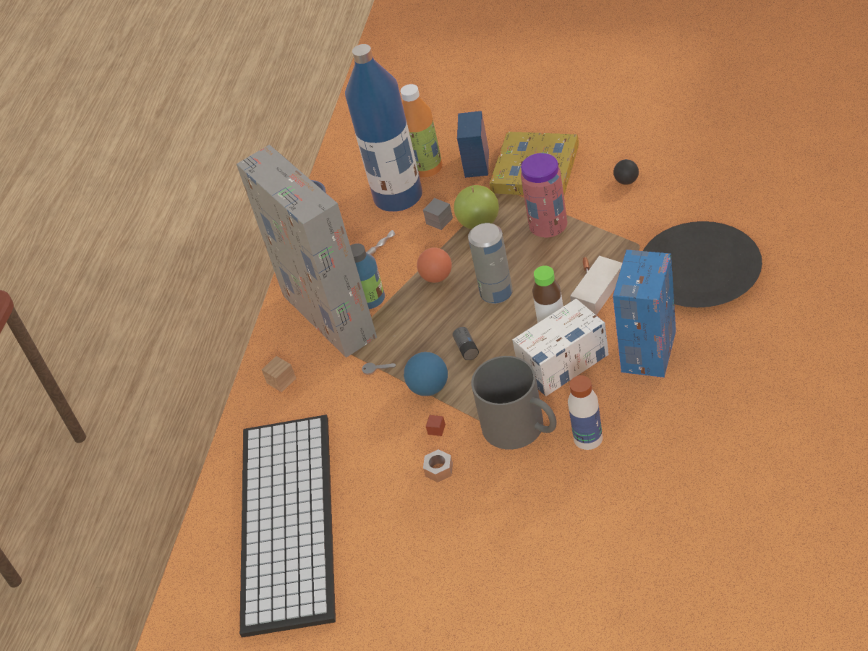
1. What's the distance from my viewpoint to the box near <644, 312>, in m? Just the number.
1.98
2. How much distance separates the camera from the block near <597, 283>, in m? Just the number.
2.19
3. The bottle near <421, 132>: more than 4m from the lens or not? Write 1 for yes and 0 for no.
0
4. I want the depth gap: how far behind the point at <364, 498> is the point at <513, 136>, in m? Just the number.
0.45
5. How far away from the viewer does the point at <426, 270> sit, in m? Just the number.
2.26
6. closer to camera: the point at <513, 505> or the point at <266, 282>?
point at <513, 505>
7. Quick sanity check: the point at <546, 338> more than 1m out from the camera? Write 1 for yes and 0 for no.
1
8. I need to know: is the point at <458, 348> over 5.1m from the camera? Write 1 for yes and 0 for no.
0
